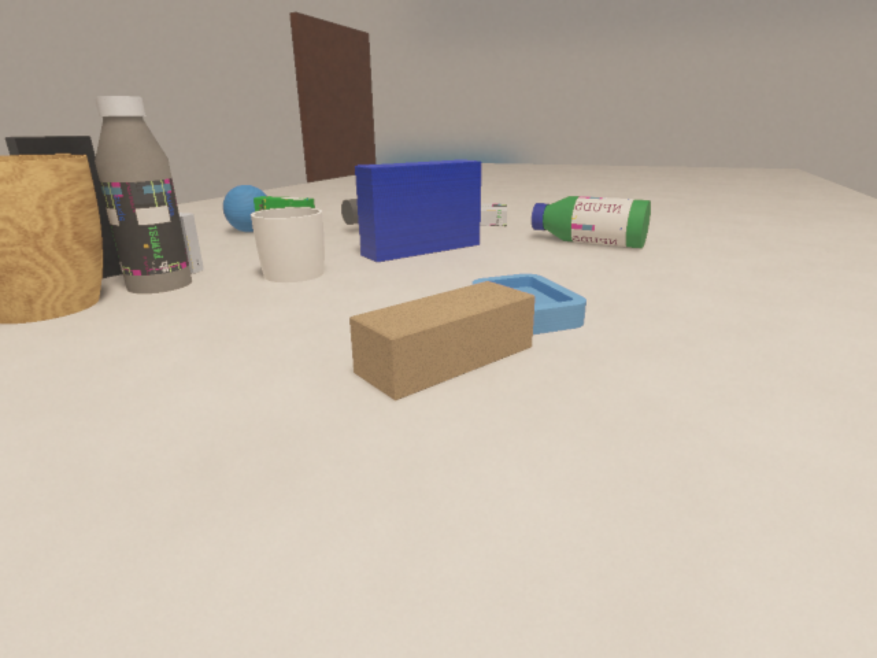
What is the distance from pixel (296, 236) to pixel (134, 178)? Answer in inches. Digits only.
4.7
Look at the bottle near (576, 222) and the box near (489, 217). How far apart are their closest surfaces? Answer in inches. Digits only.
2.6
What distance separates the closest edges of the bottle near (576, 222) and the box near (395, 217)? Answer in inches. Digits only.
2.4
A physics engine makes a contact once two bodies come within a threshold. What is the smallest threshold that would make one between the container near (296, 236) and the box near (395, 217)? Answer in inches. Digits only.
1.9
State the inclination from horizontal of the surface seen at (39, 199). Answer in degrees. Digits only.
88
